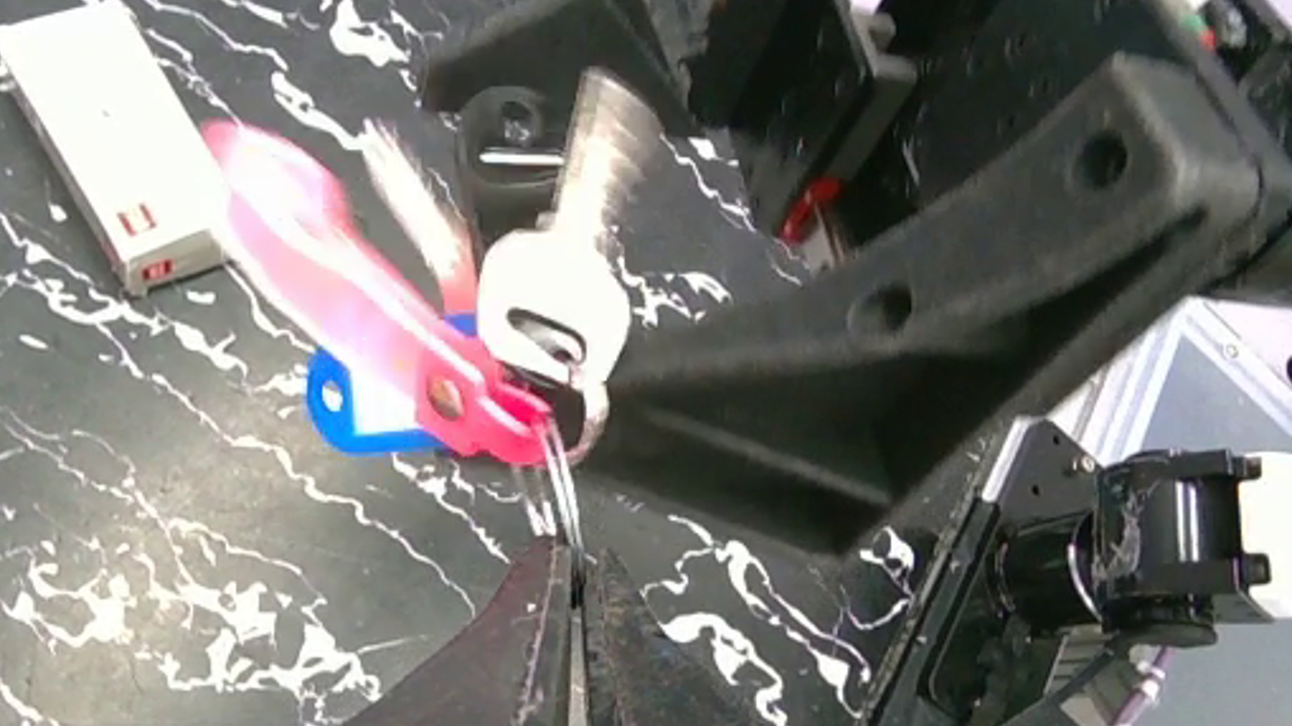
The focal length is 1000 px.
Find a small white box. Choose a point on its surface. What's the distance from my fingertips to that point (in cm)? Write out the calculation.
Where the fingertips would meet: pixel (576, 554), depth: about 14.9 cm
Small white box: pixel (102, 105), depth: about 40.8 cm
Ahead = object depth - fingertip depth = 40.8 - 14.9 = 25.9 cm
Right of the fingertips: about -19.9 cm
Down from the fingertips: about -15.2 cm
Distance = sqrt(ahead^2 + right^2 + down^2) = sqrt(25.9^2 + (-19.9)^2 + (-15.2)^2) = 36.0 cm
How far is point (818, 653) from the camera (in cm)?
50.8
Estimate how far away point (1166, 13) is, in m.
0.130
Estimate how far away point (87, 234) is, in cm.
42.6
